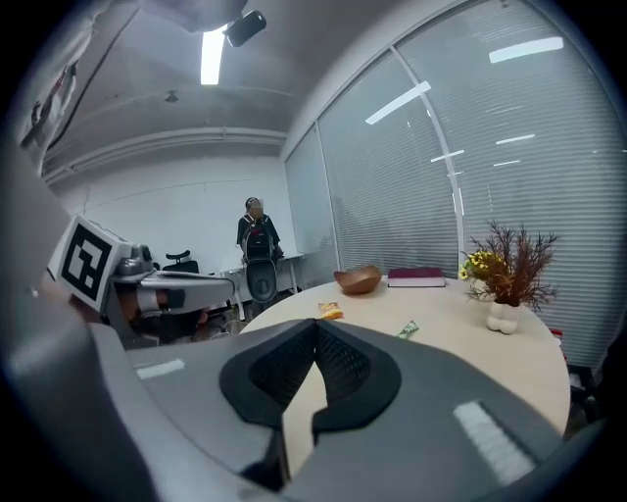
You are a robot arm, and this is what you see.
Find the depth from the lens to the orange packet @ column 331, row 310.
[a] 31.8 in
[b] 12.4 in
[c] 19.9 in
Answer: c
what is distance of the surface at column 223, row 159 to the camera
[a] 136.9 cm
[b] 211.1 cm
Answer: b
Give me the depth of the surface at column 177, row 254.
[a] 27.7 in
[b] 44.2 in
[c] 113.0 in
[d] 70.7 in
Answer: d
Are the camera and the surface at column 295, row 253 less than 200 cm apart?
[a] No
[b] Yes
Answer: a
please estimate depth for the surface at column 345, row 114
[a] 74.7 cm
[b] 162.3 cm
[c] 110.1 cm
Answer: c
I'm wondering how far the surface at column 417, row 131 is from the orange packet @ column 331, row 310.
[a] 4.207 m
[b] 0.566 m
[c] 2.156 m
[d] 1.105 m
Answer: d
